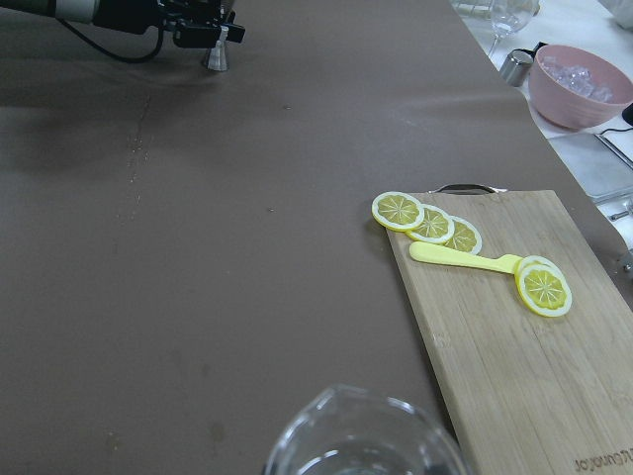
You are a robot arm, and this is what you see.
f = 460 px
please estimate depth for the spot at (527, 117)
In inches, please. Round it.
28 inches
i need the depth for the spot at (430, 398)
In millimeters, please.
405 millimeters
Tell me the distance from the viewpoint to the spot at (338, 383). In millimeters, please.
398 millimeters
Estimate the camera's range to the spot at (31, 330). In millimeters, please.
381 millimeters
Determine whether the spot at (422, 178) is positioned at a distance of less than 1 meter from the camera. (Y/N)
Y
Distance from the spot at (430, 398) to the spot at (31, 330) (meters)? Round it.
0.35 meters
